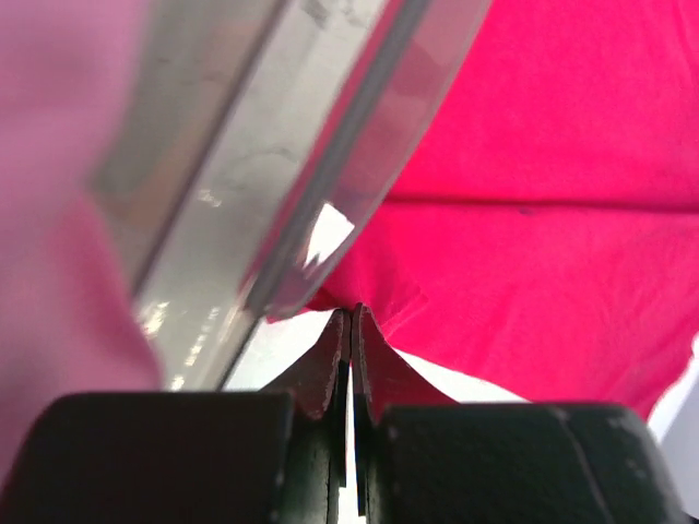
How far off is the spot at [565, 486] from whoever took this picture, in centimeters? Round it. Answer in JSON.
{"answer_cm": 3}
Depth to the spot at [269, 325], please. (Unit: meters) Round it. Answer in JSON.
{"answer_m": 0.18}
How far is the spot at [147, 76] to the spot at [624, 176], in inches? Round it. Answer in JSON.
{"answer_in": 12}
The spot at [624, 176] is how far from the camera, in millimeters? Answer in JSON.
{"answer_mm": 293}
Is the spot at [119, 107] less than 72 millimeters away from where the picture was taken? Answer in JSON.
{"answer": false}
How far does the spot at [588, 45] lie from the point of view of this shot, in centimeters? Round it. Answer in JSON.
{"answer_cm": 23}
